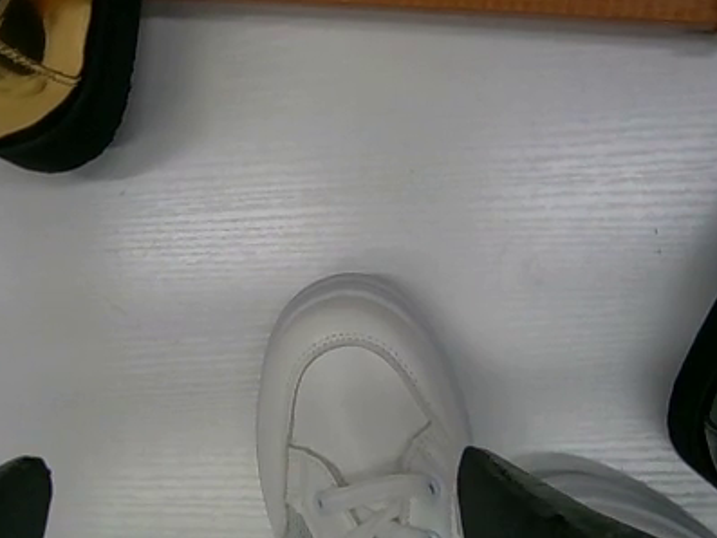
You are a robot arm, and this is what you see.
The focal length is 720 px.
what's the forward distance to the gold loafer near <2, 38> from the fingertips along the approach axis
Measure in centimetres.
The forward offset of the gold loafer near <2, 38> from the gripper's fingertips along the approach axis is 13.9 centimetres.
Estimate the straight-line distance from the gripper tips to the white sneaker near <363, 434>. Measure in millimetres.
The white sneaker near <363, 434> sits 119 millimetres from the gripper's fingertips.
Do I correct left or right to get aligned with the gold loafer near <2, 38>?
To grasp the gold loafer near <2, 38>, the jaws have to slide left.
